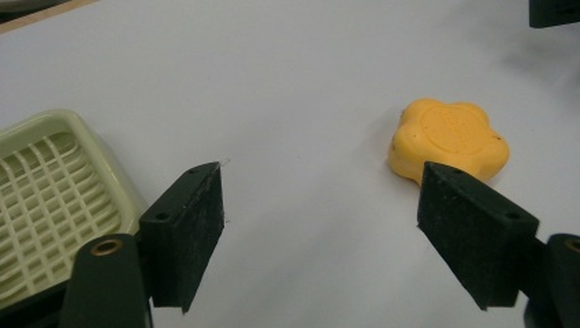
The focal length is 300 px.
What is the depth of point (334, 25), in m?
0.290
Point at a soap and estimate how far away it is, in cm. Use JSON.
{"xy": [447, 137], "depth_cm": 16.7}
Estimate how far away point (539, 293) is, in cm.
6.2
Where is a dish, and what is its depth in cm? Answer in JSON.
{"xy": [48, 198], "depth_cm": 17.5}
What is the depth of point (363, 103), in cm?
23.0
